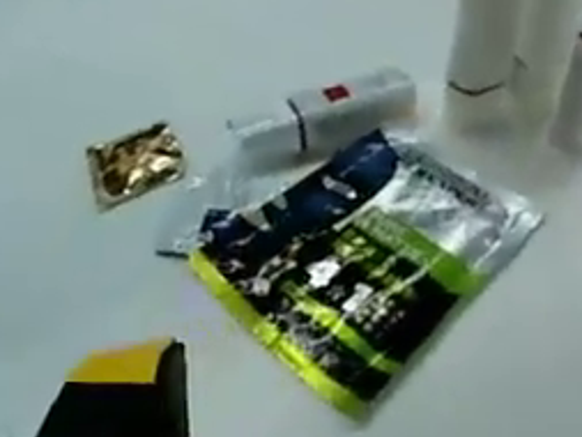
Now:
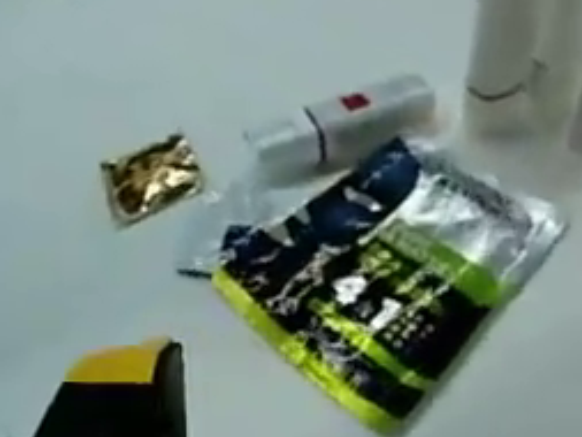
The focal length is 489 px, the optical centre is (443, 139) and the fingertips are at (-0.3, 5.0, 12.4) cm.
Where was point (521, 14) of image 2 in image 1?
[501, 11]
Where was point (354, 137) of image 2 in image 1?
[334, 128]
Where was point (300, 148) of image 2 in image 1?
[280, 137]
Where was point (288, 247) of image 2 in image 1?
[264, 231]
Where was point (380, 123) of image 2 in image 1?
[361, 115]
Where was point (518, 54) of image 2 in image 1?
[499, 50]
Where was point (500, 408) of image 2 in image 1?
[470, 394]
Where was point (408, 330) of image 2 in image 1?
[378, 314]
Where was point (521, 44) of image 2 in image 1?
[501, 41]
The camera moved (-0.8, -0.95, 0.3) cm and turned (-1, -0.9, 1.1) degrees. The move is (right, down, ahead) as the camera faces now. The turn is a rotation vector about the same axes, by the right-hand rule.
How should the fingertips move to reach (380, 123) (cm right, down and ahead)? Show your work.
In image 1: (361, 115)
Lens distortion: small
Corrected for the turn = (361, 115) rotated by (1, 0.9, -1.1) degrees = (368, 108)
Parallax in y = 108 - 123 = -15 px
Pixels from centre = 108 - 139 = -31 px
Depth = (focal length × move down - pixels from centre × move ahead) / parallax = (489 × (-0.95) - (-31) × 0.3) / (-15) = (-464.55 - (-9.3)) / (-15) = -455.25 / (-15) = 30.4 cm
Right of the camera = (x - centre x) × depth / focal length = (380 - 443) × 30.4 / 489 = -3.9 cm
Down from the camera = (y - centre y) × depth / focal length = (123 - 139) × 30.4 / 489 = -1.0 cm
Offset = (right, down, depth) - fingertips = (-3.9, -1.0, 30.4) - (-0.3, 5.0, 12.4) = (-3.6, -6.0, 18.0) cm
Is that point where the fingertips would close? no
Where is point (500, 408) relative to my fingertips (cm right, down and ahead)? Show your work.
In image 1: (470, 394)
Lens distortion: too large to triangulate
Depth ≈ 18.4 cm
Right of the camera ≈ 2.4 cm
Down from the camera ≈ 11.4 cm
Offset = (right, down, depth) - fingertips = (2.4, 11.4, 18.4) - (-0.3, 5.0, 12.4) = (2.7, 6.4, 6.0) cm
Is that point where the fingertips would close? no
